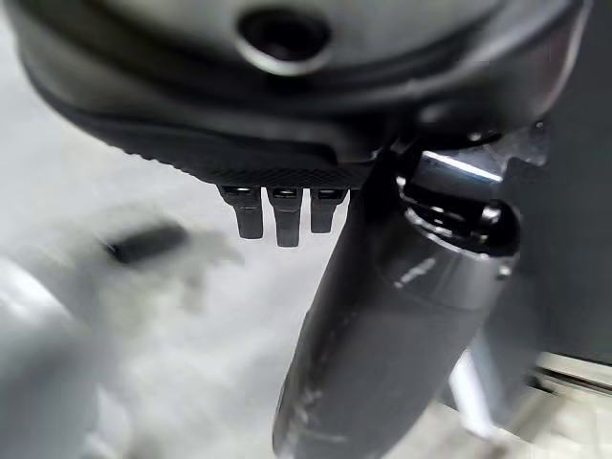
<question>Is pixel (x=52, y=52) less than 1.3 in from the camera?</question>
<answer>no</answer>
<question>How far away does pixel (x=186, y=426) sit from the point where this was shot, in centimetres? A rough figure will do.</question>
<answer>54 cm</answer>
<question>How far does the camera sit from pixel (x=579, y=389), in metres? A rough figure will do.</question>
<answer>0.80 m</answer>
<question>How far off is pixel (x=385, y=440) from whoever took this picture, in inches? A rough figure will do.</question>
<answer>3 in</answer>
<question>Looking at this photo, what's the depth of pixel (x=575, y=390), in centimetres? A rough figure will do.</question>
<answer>81 cm</answer>
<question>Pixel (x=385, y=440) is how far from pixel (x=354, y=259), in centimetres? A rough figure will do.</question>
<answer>5 cm</answer>
